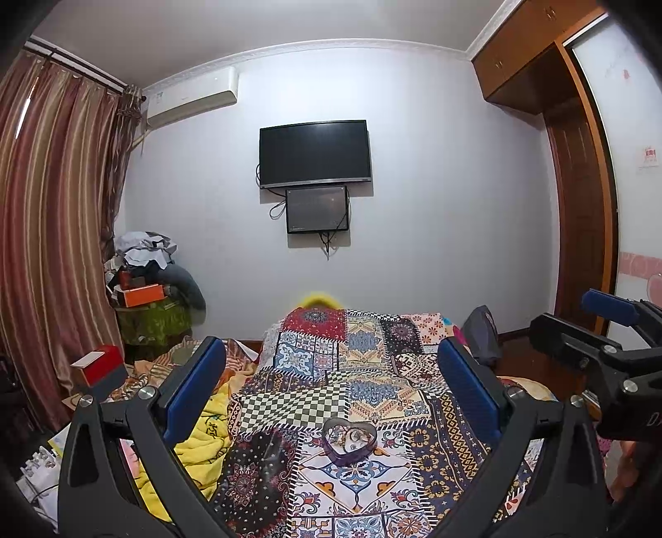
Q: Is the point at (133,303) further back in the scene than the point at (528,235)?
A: nope
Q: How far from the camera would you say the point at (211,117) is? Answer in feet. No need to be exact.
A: 5 ft
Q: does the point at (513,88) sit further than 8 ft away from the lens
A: nope
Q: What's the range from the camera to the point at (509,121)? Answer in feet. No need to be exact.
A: 5 ft
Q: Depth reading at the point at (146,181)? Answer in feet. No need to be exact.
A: 5 ft
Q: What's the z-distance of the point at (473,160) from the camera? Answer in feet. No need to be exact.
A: 5 ft
